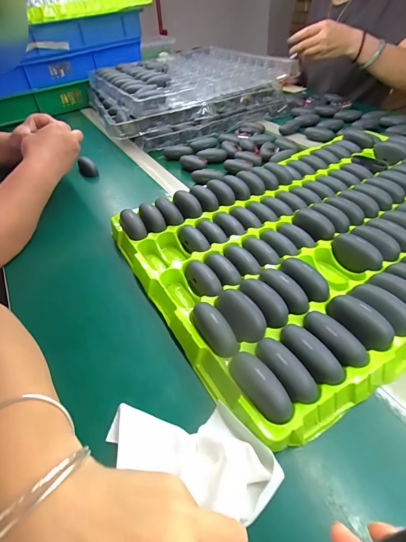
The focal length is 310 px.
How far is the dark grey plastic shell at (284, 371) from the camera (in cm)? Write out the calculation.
Edge pixels: (262, 339), (313, 403)
True size ≈ 7.2 cm
Apparent size = √((313 - 262)² + (403 - 339)²) = 82 px
Depth = focal length × true size / apparent size = 310 × 7.2 / 82 = 27.2 cm
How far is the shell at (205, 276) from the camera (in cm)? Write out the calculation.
Edge pixels: (189, 261), (213, 296)
True size ≈ 5.2 cm
Apparent size = √((213 - 189)² + (296 - 261)²) = 42 px
Depth = focal length × true size / apparent size = 310 × 5.2 / 42 = 38.4 cm
